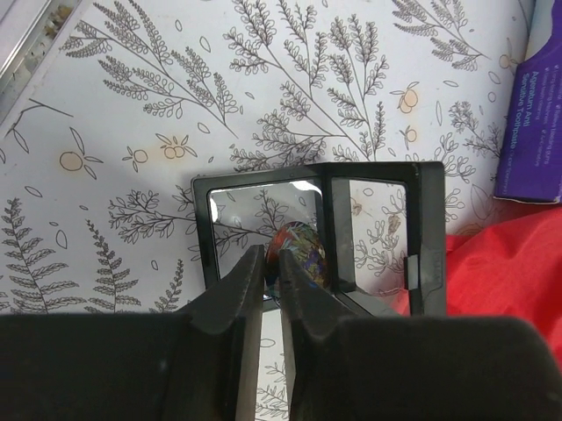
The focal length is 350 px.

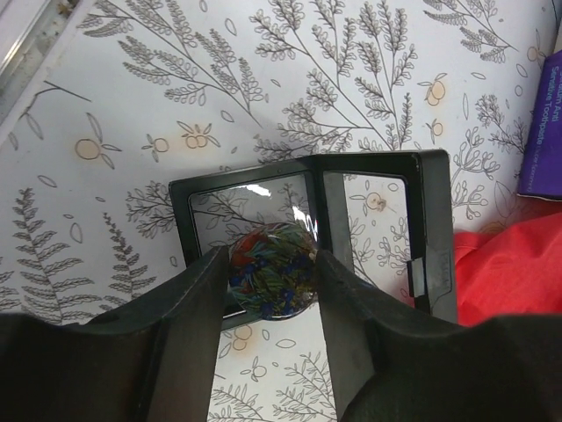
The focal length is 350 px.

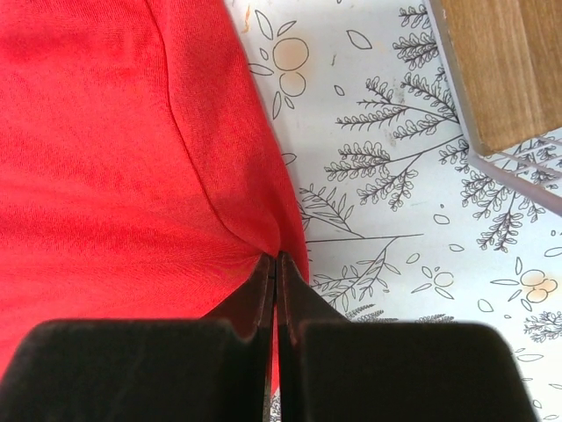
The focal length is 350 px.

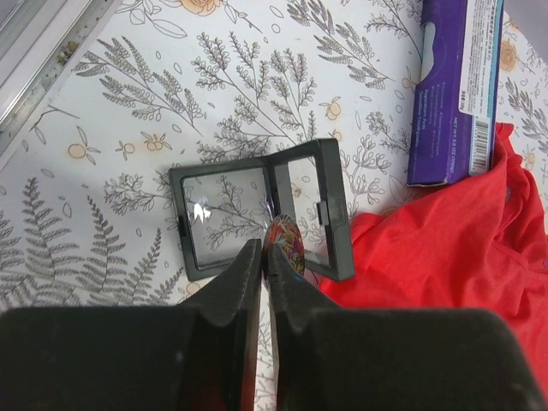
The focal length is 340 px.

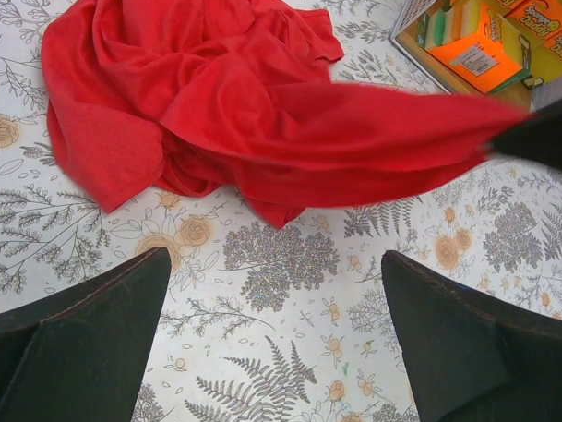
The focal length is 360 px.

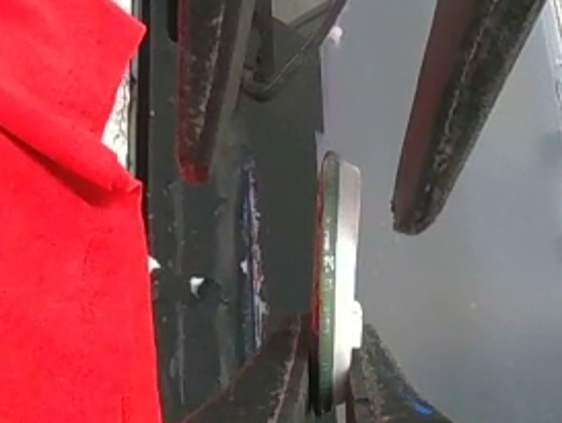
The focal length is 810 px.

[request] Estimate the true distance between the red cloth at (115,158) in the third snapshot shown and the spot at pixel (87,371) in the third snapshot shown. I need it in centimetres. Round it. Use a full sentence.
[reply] The distance of the red cloth at (115,158) in the third snapshot shown from the spot at pixel (87,371) in the third snapshot shown is about 12 cm.
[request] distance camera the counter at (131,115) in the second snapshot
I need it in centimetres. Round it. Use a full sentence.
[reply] The counter at (131,115) in the second snapshot appears at a camera distance of 14 cm.
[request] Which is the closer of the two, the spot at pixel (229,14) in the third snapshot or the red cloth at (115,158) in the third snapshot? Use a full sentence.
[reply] Comparing the spot at pixel (229,14) in the third snapshot with the red cloth at (115,158) in the third snapshot, the nearer to the camera is the spot at pixel (229,14) in the third snapshot.
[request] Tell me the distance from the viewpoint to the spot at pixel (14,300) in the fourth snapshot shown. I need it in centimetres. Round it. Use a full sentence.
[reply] Seen from the camera, the spot at pixel (14,300) in the fourth snapshot shown lies at a depth of 18 cm.
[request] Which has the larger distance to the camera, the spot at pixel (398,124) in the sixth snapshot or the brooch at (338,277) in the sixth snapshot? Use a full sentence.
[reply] Of the spot at pixel (398,124) in the sixth snapshot and the brooch at (338,277) in the sixth snapshot, the camera is farther from the spot at pixel (398,124) in the sixth snapshot.
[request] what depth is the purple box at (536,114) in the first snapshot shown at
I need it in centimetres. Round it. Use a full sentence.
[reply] The range from the camera to the purple box at (536,114) in the first snapshot shown is 20 cm.
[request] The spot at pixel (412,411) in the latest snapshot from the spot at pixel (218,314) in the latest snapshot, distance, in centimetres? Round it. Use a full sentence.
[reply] A straight line from the spot at pixel (412,411) in the latest snapshot to the spot at pixel (218,314) in the latest snapshot would be 29 cm long.
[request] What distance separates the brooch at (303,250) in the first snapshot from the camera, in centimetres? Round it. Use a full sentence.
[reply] Along the camera's viewing axis, the brooch at (303,250) in the first snapshot is 15 cm out.
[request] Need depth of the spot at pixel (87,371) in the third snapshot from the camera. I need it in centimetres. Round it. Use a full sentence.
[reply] The spot at pixel (87,371) in the third snapshot has a depth from the camera of 3 cm.
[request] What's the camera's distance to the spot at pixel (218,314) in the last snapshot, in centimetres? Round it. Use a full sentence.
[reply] The distance between the lens and the spot at pixel (218,314) in the last snapshot is 39 cm.
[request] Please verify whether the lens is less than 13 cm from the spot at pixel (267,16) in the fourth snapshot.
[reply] No
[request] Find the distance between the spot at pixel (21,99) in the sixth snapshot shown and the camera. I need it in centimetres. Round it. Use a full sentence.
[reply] Measured from the camera, the spot at pixel (21,99) in the sixth snapshot shown is 32 cm away.
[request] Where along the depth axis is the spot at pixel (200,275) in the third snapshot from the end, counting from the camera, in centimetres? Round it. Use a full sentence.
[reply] Looking through the camera, the spot at pixel (200,275) in the third snapshot from the end is about 21 cm away.
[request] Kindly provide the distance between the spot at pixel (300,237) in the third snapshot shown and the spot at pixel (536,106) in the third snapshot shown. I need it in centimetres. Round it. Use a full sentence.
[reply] From the spot at pixel (300,237) in the third snapshot shown to the spot at pixel (536,106) in the third snapshot shown it is 9 cm.
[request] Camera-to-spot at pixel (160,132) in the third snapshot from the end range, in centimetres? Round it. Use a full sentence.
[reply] Along the camera's viewing axis, the spot at pixel (160,132) in the third snapshot from the end is 20 cm out.
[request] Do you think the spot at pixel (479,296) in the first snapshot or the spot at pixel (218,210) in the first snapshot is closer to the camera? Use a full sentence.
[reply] Comparing how far the spot at pixel (479,296) in the first snapshot and the spot at pixel (218,210) in the first snapshot are from the camera, the nearer is the spot at pixel (218,210) in the first snapshot.
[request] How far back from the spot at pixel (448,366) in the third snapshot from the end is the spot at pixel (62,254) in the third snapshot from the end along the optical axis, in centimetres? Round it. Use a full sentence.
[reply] Depth-wise, the spot at pixel (62,254) in the third snapshot from the end exceeds the spot at pixel (448,366) in the third snapshot from the end by 15 cm.
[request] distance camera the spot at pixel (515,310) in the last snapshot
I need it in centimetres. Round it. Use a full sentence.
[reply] The picture puts the spot at pixel (515,310) in the last snapshot at a depth of 60 cm.
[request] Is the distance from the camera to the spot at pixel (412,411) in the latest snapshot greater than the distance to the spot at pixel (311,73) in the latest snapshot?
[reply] No
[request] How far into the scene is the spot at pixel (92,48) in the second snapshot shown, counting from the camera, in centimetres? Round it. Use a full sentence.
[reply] The spot at pixel (92,48) in the second snapshot shown is at a depth of 13 cm.
